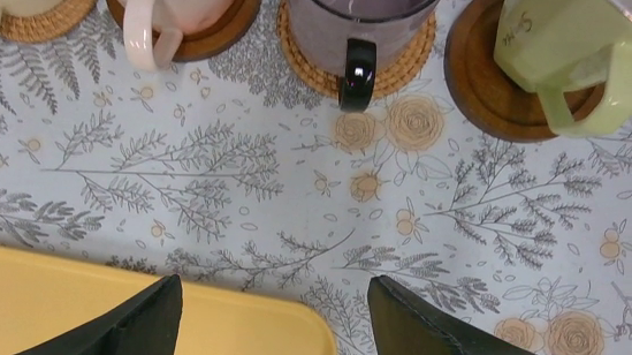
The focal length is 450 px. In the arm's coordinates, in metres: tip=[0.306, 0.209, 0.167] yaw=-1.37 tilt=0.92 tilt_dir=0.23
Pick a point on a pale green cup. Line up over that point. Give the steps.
Pale green cup: pixel (570, 17)
Spot straight below the gripper: (287, 270)
Gap right in the image ≈ 0.135 m
Gap up in the image ≈ 0.120 m
Image right, in the arm's axes = (cos(yaw), sin(yaw)) = (cos(-1.37), sin(-1.37)) = (0.199, -0.980)
Image up, in the arm's axes = (-sin(yaw), cos(yaw)) = (0.980, 0.199)
Move = gap right × image right + gap up × image up = 0.135 × (0.199, -0.980) + 0.120 × (0.980, 0.199) = (0.144, -0.108) m
Goal = tip + move = (0.306, 0.209) + (0.144, -0.108) = (0.450, 0.101) m
Length of the move = √(0.144² + (-0.108)²) = 0.180 m
Already lined up (within 0.02 m)? 0.180 ≥ 0.02, so no
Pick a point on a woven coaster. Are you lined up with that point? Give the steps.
Woven coaster: pixel (391, 78)
Spot straight below the gripper: (287, 270)
Gap right in the image ≈ 0.071 m
Gap up in the image ≈ 0.128 m
Image right, in the arm's axes = (cos(yaw), sin(yaw)) = (cos(-1.37), sin(-1.37)) = (0.199, -0.980)
Image up, in the arm's axes = (-sin(yaw), cos(yaw)) = (0.980, 0.199)
Move = gap right × image right + gap up × image up = 0.071 × (0.199, -0.980) + 0.128 × (0.980, 0.199) = (0.140, -0.044) m
Goal = tip + move = (0.306, 0.209) + (0.140, -0.044) = (0.446, 0.165) m
Length of the move = √(0.140² + (-0.044)²) = 0.147 m
Lined up (within 0.02 m)? 0.147 ≥ 0.02, so no
